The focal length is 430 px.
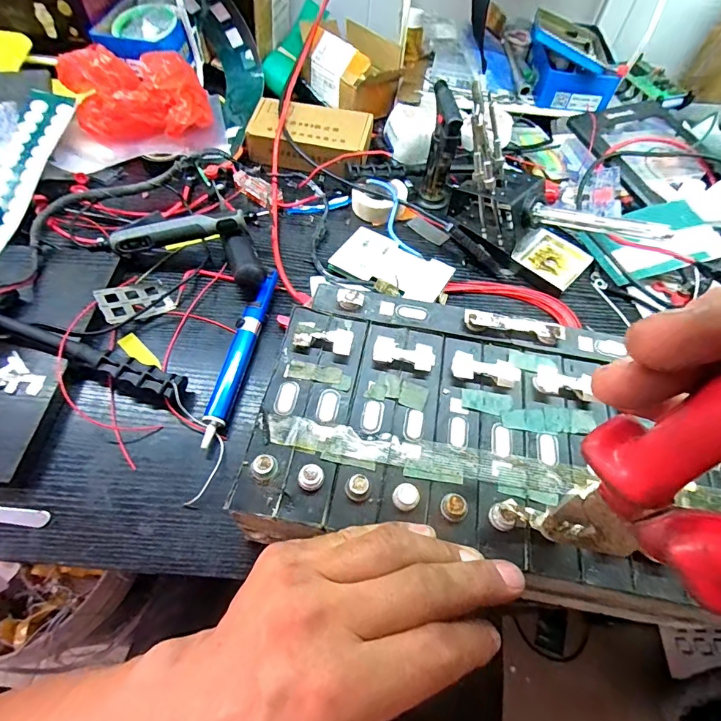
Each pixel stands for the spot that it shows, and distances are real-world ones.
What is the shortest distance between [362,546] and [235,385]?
0.730 feet

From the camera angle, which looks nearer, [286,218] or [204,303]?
[204,303]

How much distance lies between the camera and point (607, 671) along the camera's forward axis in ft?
2.83

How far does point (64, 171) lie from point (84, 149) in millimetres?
36

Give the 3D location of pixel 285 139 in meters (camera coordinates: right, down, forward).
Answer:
(-0.093, -0.274, 0.533)

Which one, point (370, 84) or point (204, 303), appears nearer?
point (204, 303)

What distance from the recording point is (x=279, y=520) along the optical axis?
0.785 feet

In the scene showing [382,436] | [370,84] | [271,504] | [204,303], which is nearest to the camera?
[271,504]

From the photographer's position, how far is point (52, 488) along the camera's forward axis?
337mm

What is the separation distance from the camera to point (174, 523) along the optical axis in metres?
0.33

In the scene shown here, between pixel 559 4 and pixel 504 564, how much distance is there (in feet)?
2.65

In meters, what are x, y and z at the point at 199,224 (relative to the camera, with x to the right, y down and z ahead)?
(-0.166, -0.140, 0.442)

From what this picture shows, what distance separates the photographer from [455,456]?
265 millimetres

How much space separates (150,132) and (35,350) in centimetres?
31.4

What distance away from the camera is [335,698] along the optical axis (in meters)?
0.16

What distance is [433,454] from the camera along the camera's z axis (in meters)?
0.27

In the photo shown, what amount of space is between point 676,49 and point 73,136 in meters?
0.90

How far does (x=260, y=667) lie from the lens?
17.3 cm

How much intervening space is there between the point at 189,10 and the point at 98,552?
654 mm

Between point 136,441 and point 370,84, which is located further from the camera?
point 370,84

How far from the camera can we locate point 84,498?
1.088 ft

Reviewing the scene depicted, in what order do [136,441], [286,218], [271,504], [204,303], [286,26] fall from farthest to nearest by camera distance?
[286,26], [286,218], [204,303], [136,441], [271,504]

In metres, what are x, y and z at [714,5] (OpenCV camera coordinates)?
(0.542, -0.544, 0.657)
